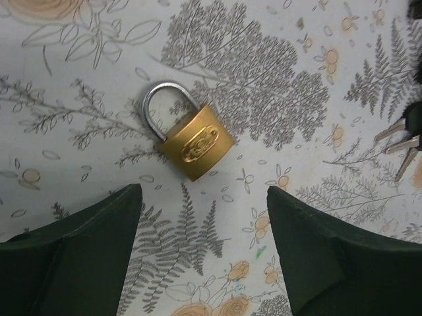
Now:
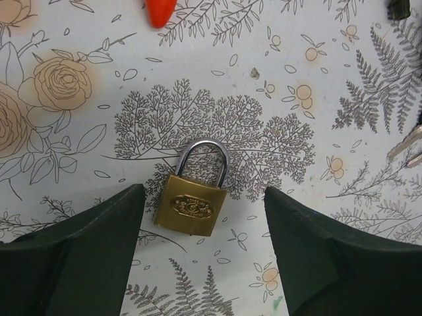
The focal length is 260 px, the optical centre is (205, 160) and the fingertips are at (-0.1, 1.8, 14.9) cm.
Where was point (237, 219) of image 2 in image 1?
[250, 160]
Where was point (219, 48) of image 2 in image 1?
out of view
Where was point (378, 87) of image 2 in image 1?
[384, 75]
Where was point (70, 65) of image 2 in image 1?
out of view
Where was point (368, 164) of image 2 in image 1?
[360, 141]
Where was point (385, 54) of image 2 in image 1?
[396, 47]
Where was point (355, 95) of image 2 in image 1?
[367, 75]
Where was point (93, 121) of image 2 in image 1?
[150, 14]
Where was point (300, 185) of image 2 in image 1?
[307, 144]
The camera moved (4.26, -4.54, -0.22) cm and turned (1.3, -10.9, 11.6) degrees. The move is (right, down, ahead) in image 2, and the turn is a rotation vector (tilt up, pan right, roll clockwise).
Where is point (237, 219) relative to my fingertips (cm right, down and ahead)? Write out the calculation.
Match in image 1: (250, 160)
Lens distortion: small
Corrected for the turn = (250, 160) rotated by (-1.3, 10.9, -11.6) degrees = (303, 151)
Parallax in y = 151 − 219 = -68 px
Pixels from centre = 151 − 160 = -9 px
Depth = (focal length × move down − pixels from centre × move ahead) ÷ parallax = (260 × (-4.54) − (-9) × (-0.22)) ÷ (-68) = (-1180.4 − 1.98) ÷ (-68) = -1182.38 ÷ (-68) = 17.4 cm
Right of the camera = (x − centre x) × depth ÷ focal length = (237 − 205) × 17.4 ÷ 260 = 2.1 cm
Down from the camera = (y − centre y) × depth ÷ focal length = (219 − 160) × 17.4 ÷ 260 = 3.9 cm
Offset = (right, down, depth) − fingertips = (2.1, 3.9, 17.4) − (-0.1, 1.8, 14.9) = (2.2, 2.1, 2.5) cm
Between the fingers? no
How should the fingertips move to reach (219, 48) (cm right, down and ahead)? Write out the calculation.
Match in image 1: out of view, so can't triangulate
Depth by eye ≈ 14.8 cm
Right of the camera = (x − centre x) × depth ÷ focal length = (219 − 205) × 14.8 ÷ 260 = 0.8 cm
Down from the camera = (y − centre y) × depth ÷ focal length = (48 − 160) × 14.8 ÷ 260 = -6.4 cm
Offset = (right, down, depth) − fingertips = (0.8, -6.4, 14.8) − (-0.1, 1.8, 14.9) = (0.9, -8.2, -0.1) cm
Between the fingers? no
